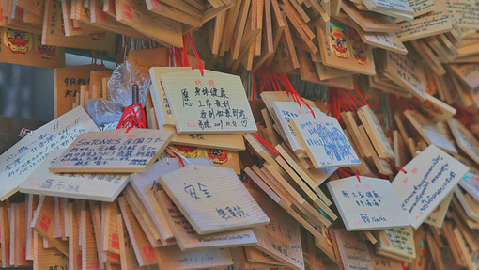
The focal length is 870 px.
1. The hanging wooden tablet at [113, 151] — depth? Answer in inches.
Roughly 35.5 in.
